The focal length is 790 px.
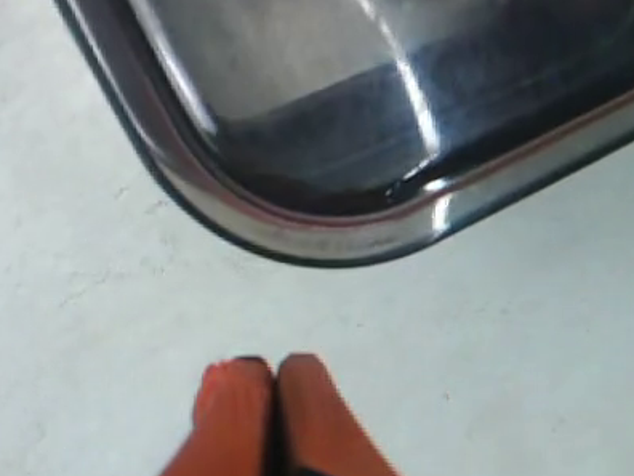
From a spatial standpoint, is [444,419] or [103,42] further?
[444,419]

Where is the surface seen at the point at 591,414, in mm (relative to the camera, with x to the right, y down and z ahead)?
(85, 55, 257)

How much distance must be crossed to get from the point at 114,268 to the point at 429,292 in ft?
0.302

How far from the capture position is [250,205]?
151 millimetres

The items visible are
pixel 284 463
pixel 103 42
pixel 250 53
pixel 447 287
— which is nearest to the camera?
pixel 284 463

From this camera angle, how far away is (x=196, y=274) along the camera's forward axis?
21.5 centimetres

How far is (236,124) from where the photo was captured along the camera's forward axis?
0.689ft

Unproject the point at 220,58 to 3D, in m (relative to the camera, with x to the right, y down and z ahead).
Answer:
(-0.026, -0.048, 0.207)

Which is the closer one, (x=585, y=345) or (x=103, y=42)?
(x=103, y=42)

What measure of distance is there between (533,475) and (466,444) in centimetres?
2.6

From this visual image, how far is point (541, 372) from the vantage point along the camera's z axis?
25.0cm

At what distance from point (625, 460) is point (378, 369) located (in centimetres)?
9.0

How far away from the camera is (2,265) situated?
7.88 inches

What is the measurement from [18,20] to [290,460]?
148 millimetres

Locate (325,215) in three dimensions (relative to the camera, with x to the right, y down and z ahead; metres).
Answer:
(0.002, -0.005, 0.158)

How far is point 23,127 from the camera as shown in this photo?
19.7 cm

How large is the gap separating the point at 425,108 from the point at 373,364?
0.076m

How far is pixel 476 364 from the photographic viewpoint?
9.59 inches

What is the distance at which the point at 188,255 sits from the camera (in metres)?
0.214

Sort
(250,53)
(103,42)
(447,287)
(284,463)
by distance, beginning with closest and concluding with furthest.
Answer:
(284,463) < (103,42) < (250,53) < (447,287)

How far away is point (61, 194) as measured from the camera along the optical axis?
202 millimetres

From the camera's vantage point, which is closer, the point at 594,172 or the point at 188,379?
the point at 188,379
